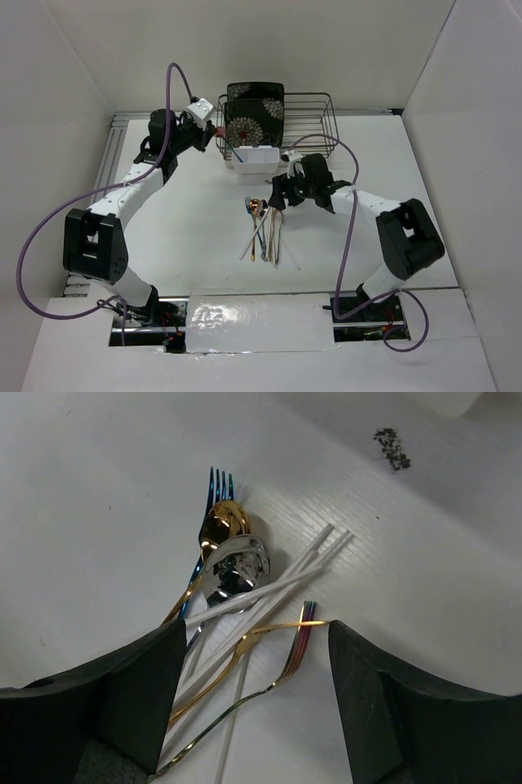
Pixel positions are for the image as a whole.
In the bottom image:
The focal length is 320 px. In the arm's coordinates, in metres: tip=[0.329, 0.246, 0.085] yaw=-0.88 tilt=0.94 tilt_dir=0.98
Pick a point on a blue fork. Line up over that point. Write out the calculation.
Blue fork: at (218, 487)
Going straight down, the gripper lands at: (295, 616)
Offset right in the picture ≈ -0.054 m
Offset up in the picture ≈ 0.089 m
Picture right, in the arm's axes = (cos(yaw), sin(yaw)) = (cos(-0.88), sin(-0.88)) = (0.637, -0.771)
Picture up, in the arm's axes = (-sin(yaw), cos(yaw)) = (0.771, 0.637)
Move = offset right × picture right + offset up × picture up = -0.054 × (0.637, -0.771) + 0.089 × (0.771, 0.637) = (0.034, 0.098) m
New position = tip + move = (0.329, 0.246) + (0.034, 0.098) = (0.363, 0.344) m
Distance to move = √(0.034² + 0.098²) = 0.104 m
Already lined up (within 0.02 m)? 0.104 ≥ 0.02, so no
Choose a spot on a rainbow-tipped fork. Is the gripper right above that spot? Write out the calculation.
Rainbow-tipped fork: at (299, 641)
Going straight down, the gripper lands at: (295, 616)
Offset right in the picture ≈ 0.005 m
Offset up in the picture ≈ -0.014 m
Picture right, in the arm's axes = (cos(yaw), sin(yaw)) = (cos(-0.88), sin(-0.88)) = (0.637, -0.771)
Picture up, in the arm's axes = (-sin(yaw), cos(yaw)) = (0.771, 0.637)
Move = offset right × picture right + offset up × picture up = 0.005 × (0.637, -0.771) + (-0.014) × (0.771, 0.637) = (-0.008, -0.013) m
New position = tip + move = (0.329, 0.246) + (-0.008, -0.013) = (0.321, 0.233) m
Distance to move = √((-0.008)² + (-0.013)²) = 0.015 m
Lined up (within 0.02 m)? 0.015 < 0.02, so yes
